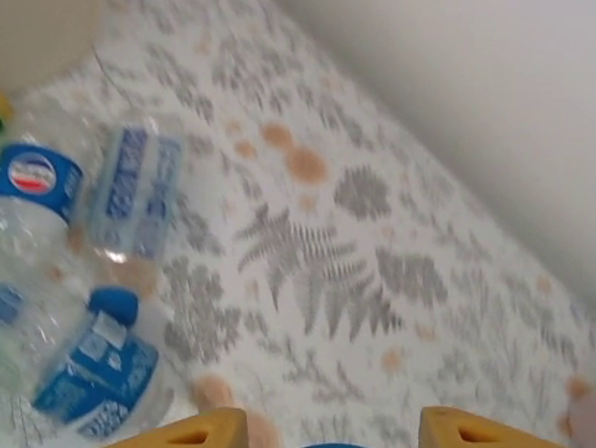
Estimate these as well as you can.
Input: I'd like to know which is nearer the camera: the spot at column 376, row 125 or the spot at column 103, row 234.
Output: spot at column 103, row 234
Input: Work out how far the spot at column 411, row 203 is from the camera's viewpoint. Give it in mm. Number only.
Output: 554
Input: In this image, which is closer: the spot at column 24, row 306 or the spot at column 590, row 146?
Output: spot at column 24, row 306
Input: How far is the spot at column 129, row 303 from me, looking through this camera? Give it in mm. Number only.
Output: 382
